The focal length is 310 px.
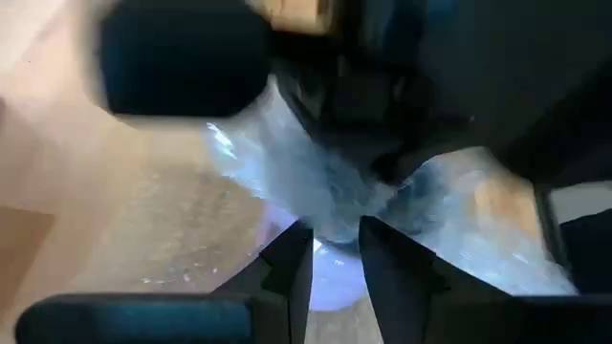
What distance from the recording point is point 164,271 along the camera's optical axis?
0.217 metres

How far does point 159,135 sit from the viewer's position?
264 mm

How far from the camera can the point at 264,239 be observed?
0.788 ft

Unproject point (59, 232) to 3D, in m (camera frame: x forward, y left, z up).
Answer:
(0.216, 0.175, -0.040)

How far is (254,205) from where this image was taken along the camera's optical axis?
25.1 centimetres

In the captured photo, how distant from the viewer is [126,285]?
209 mm

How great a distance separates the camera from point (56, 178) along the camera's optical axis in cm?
23.2

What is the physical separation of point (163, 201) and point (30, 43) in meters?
0.207

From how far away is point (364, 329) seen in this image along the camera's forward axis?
22.4 cm

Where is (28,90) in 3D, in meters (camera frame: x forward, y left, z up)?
(0.262, 0.239, 0.073)

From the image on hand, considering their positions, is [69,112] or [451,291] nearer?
[451,291]

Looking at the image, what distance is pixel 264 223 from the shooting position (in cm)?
24.6

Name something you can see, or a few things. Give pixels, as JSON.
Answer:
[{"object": "mug", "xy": [335, 278]}]

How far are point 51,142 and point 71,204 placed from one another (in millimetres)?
59

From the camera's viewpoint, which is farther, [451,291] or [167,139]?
[167,139]

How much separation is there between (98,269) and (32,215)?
64mm

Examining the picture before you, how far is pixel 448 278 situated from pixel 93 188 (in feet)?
0.845

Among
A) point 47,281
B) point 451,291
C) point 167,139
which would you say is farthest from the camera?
point 167,139
